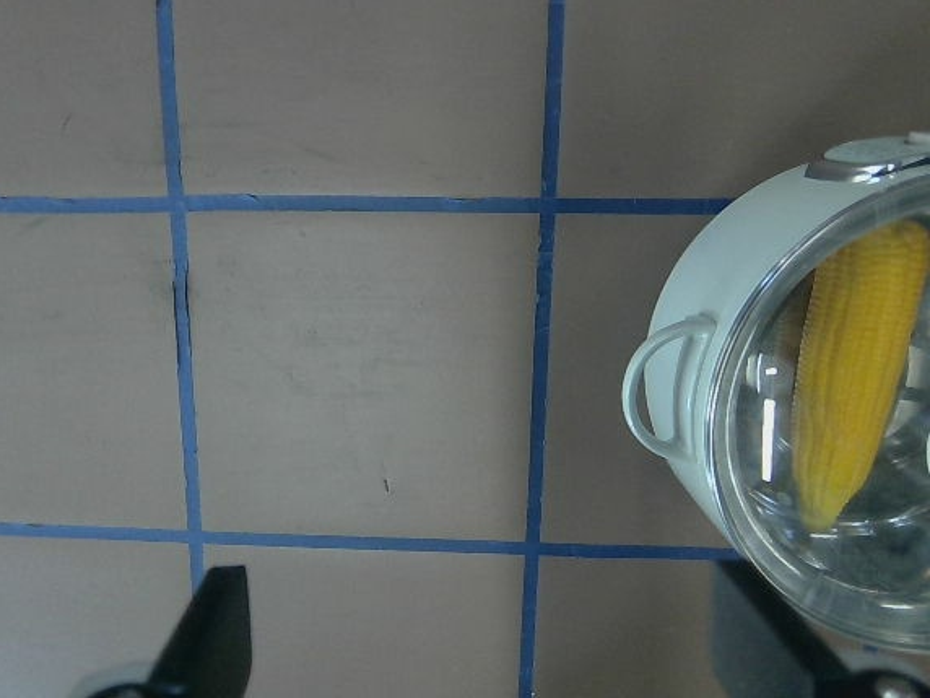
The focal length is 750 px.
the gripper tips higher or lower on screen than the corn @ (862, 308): lower
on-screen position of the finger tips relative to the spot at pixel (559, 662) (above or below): above
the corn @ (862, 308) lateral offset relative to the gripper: 220 millimeters right
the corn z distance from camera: 390 millimeters
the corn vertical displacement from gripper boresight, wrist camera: 34 millimeters up
